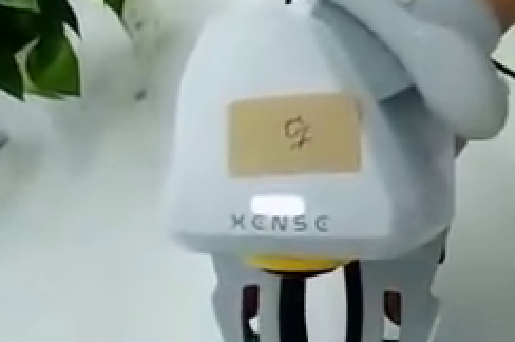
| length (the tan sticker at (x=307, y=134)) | 2.5 centimeters |
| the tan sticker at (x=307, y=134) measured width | 1.5 centimeters |
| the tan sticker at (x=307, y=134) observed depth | 8.3 centimeters |
